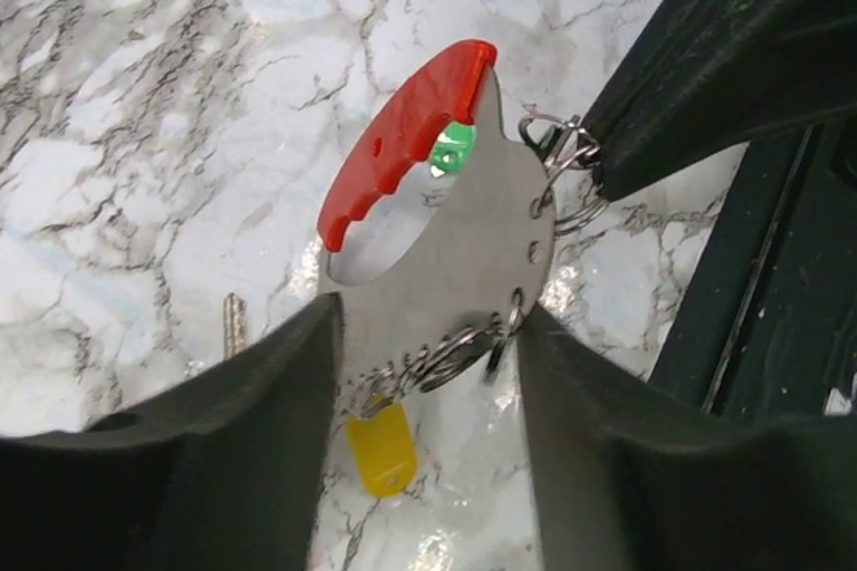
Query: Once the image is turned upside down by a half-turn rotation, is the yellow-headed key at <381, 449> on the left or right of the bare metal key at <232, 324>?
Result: Left.
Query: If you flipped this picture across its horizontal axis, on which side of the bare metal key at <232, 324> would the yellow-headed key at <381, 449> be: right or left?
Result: Right.
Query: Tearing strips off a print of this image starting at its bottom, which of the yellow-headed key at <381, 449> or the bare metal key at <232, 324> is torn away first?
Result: The yellow-headed key.
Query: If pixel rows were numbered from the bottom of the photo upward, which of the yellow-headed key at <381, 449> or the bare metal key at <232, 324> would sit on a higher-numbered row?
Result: The bare metal key.
